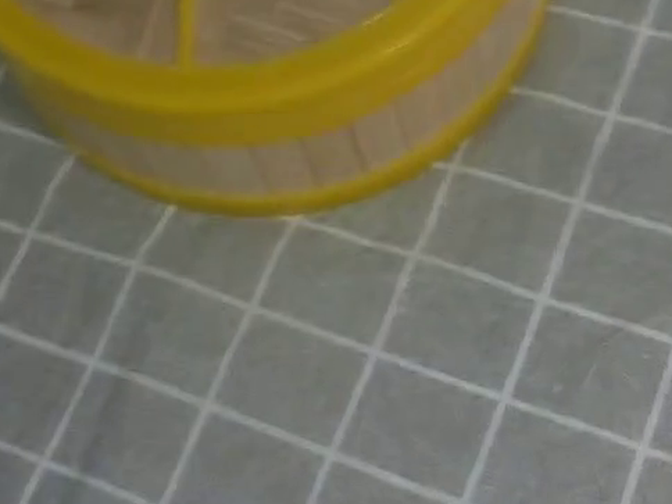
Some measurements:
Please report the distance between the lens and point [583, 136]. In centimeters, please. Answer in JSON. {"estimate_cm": 47.7}
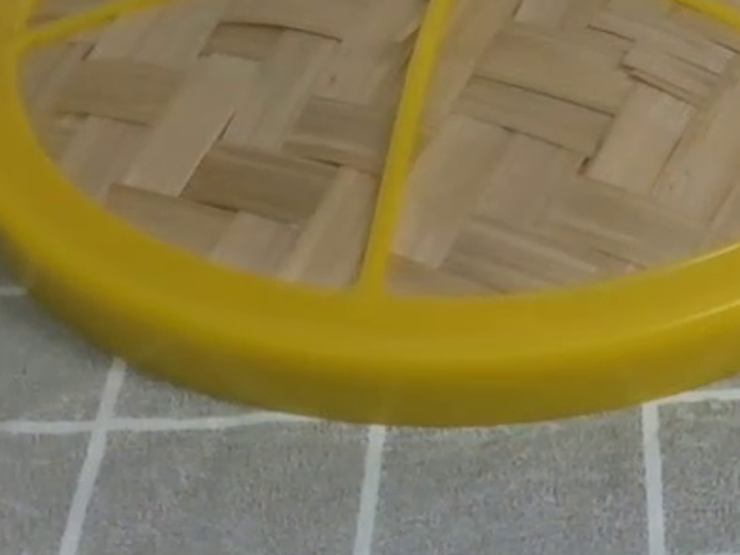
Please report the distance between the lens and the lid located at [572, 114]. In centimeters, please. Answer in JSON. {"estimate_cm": 32.2}
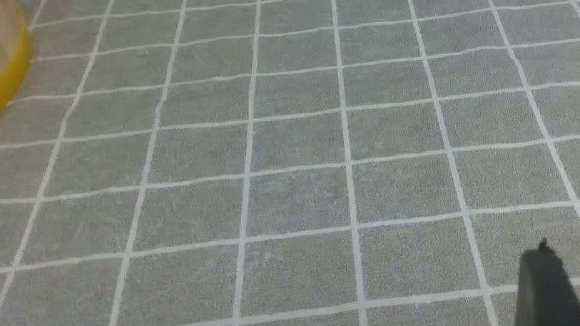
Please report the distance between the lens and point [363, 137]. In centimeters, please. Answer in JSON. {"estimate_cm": 31.4}
